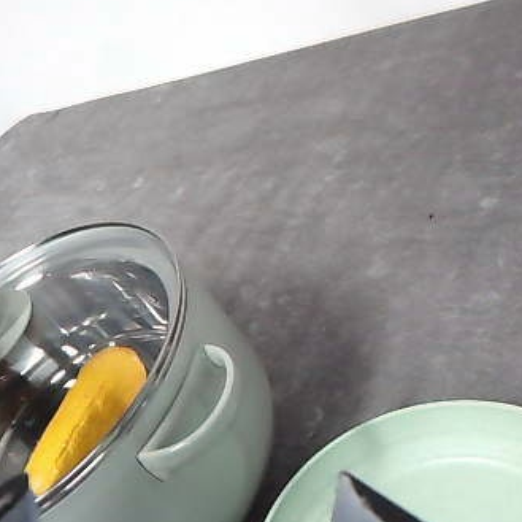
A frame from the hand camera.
### For alignment with the yellow corn seen at (x=86, y=406), what lateral step should the arm take, in metres? Tell me briefly.
0.062 meters left, approximately.

### do i go right to grab the plate seen at (x=491, y=491)? (yes/no)
yes

### The gripper needs to line up with the lid seen at (x=62, y=316); what side-to-side move does that take, in metres? Tell me briefly.
From here, 0.087 meters left.

### What left-right shift would put the TCP in line with the steamer seen at (x=189, y=483), in metres? Tell me briefly.
Estimate: 0.003 meters right.

### How far away along the pointing direction is the steamer seen at (x=189, y=483) from the gripper fingertips, in metres? Tell me briefly.
0.207 meters or so.

